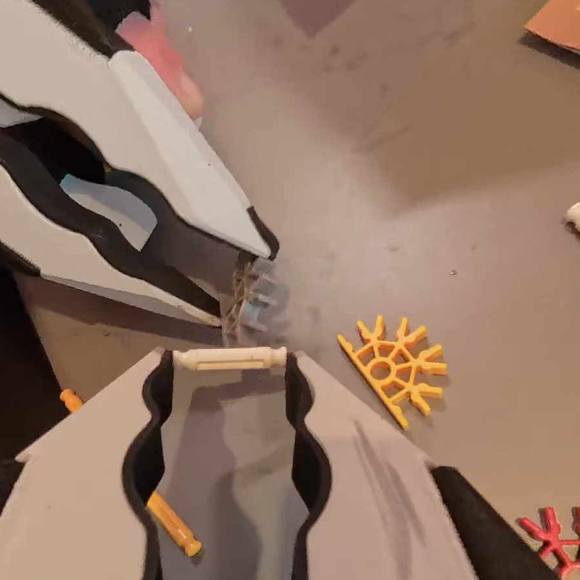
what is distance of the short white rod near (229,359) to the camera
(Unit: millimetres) Approximately 148 millimetres.
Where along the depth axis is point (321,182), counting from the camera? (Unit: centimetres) Approximately 21.7 centimetres.
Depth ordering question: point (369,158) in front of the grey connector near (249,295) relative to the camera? No.
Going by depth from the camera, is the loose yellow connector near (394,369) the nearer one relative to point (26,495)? No.
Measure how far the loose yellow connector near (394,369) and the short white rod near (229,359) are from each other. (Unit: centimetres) Approximately 5.3 centimetres.
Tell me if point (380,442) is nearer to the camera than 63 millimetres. No.
